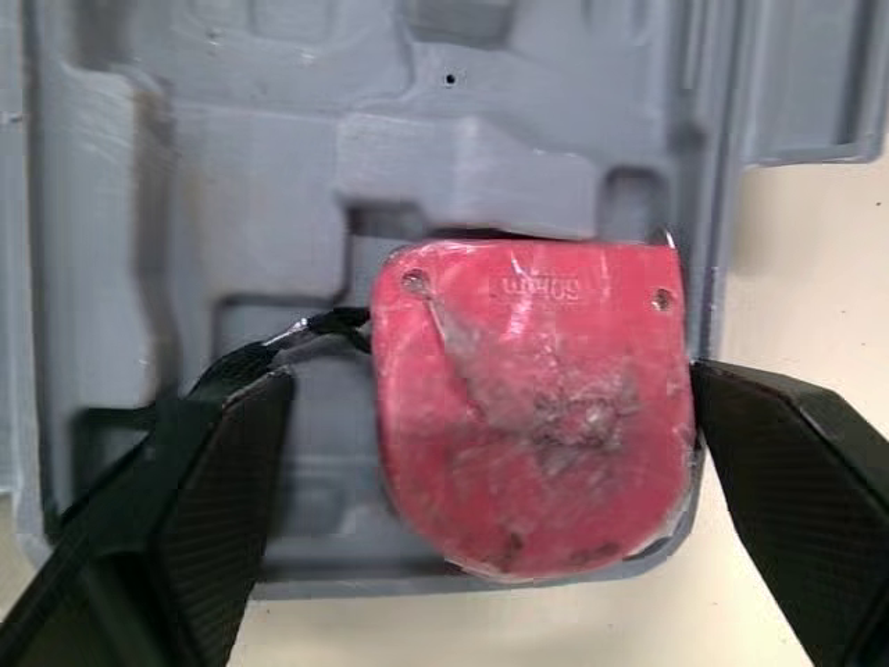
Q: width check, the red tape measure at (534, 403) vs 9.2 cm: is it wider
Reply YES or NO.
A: NO
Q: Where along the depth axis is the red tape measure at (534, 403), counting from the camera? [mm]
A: about 86 mm
